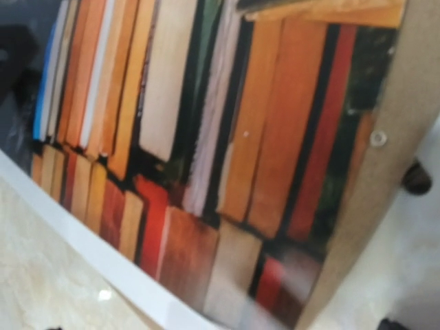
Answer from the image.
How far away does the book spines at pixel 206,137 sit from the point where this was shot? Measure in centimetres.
12.3 cm
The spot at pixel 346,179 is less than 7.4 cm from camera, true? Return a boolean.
false
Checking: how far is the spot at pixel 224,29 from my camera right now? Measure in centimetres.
11.7 cm
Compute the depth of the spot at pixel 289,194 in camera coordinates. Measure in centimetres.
10.5 cm
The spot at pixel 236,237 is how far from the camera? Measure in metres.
0.118 m
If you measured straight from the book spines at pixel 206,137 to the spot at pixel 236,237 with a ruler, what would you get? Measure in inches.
1.4 in
